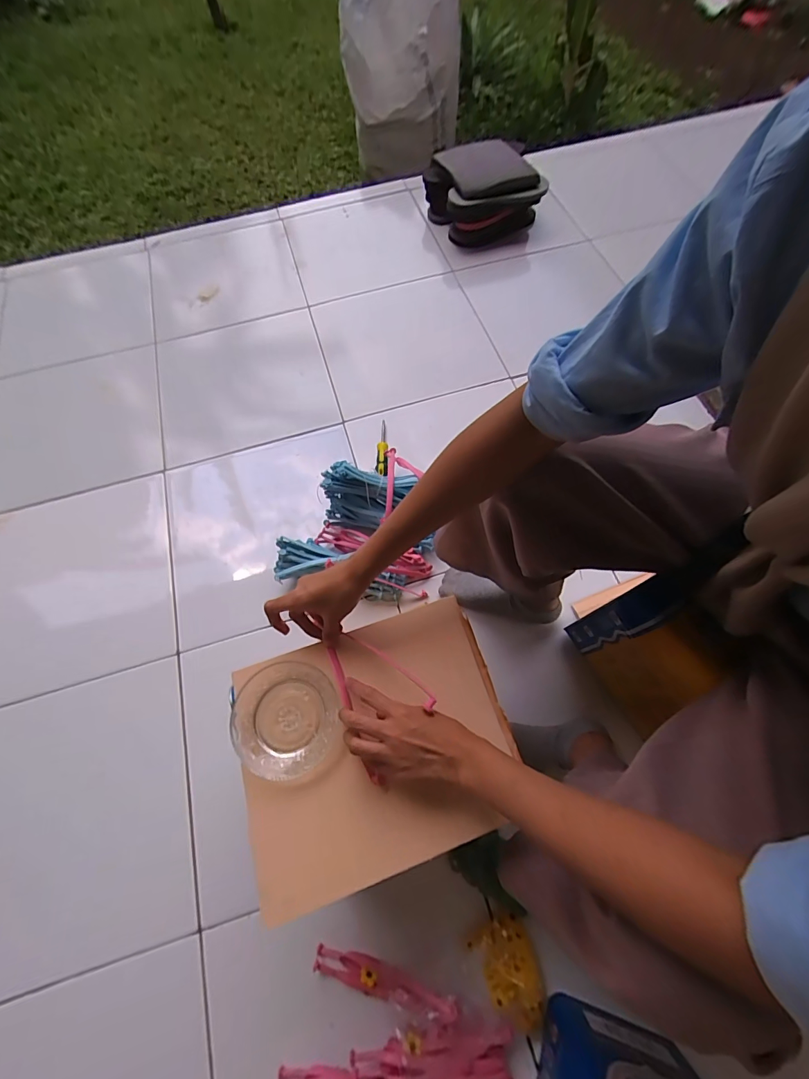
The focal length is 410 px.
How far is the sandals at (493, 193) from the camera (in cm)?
111.8
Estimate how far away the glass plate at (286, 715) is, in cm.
45.0
